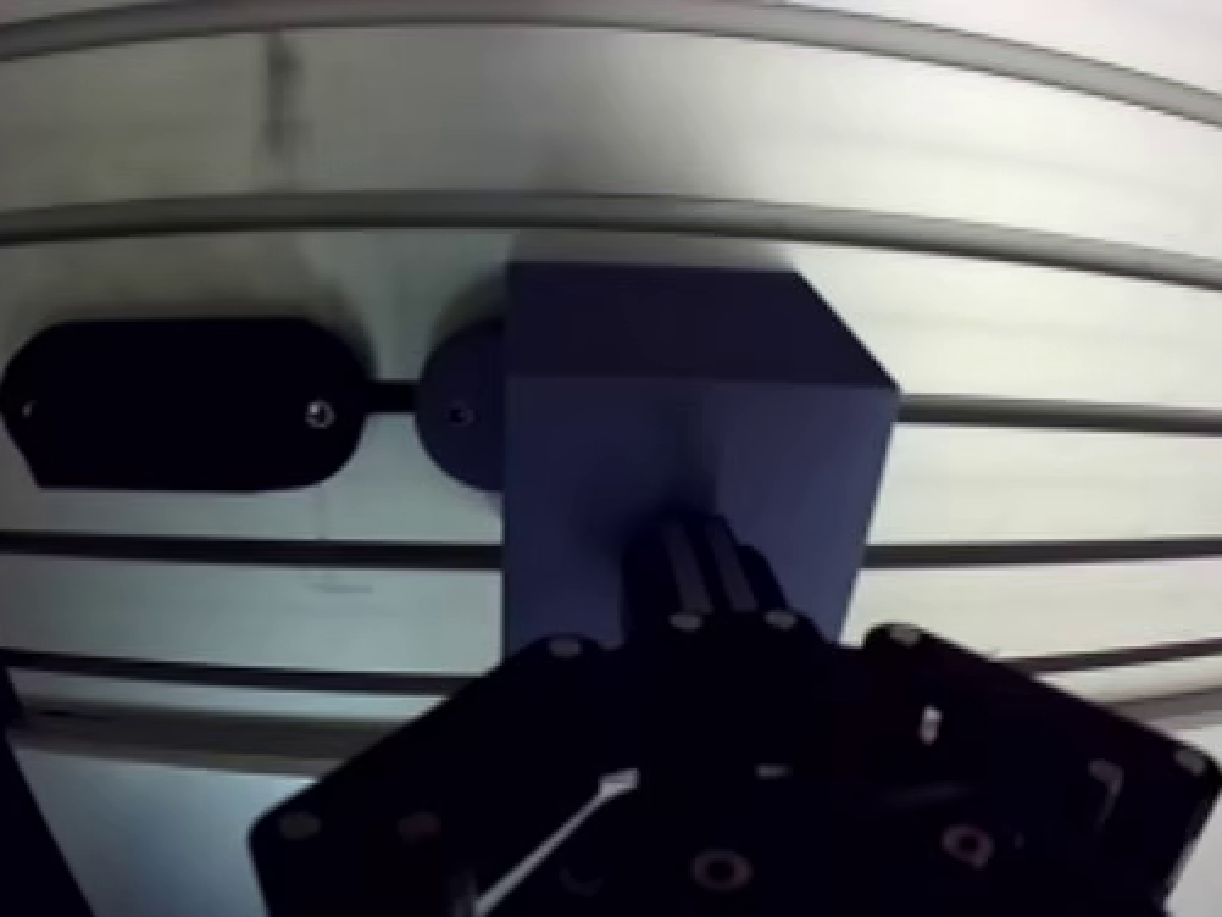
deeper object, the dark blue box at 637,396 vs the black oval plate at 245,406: black oval plate
